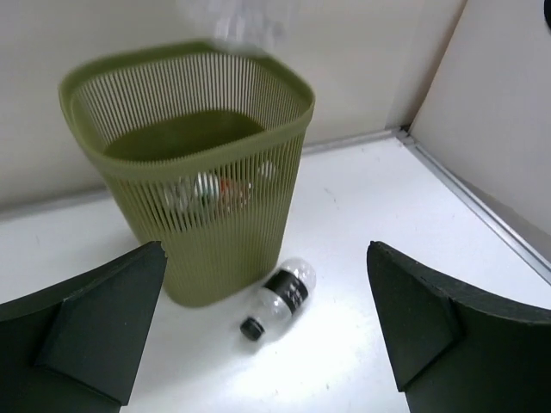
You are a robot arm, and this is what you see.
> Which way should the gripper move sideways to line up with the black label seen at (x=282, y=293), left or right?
Right.
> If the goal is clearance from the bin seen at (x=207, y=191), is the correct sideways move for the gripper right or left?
Right.
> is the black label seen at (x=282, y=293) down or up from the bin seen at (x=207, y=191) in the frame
Down.
